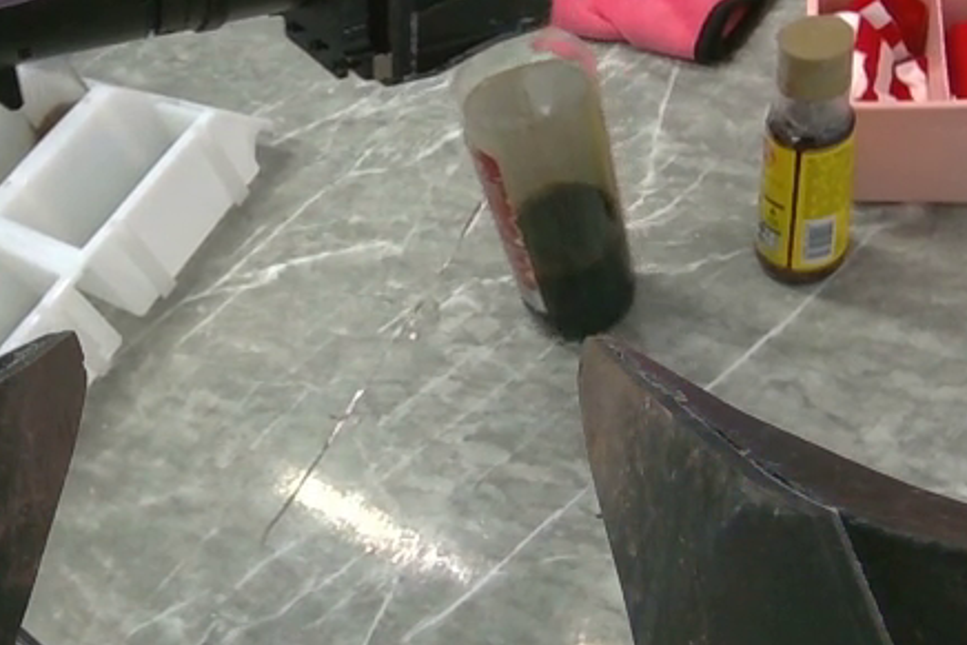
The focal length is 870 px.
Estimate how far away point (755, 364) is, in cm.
44.4
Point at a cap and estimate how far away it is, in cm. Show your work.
Location: (815, 45)
Edges: (813, 98), (817, 18)
Size in pixels = sqrt((817 - 813)^2 + (98 - 18)^2) = 80 px
True size: about 3.3 cm
Depth = focal length * true size / size in pixels = 870 * 3.3 / 80 = 35.9 cm
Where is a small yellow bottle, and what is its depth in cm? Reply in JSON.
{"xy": [806, 209], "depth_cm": 41.9}
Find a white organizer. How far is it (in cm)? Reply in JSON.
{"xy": [158, 176], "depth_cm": 57.6}
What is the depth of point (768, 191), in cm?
42.9
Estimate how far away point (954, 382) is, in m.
0.407
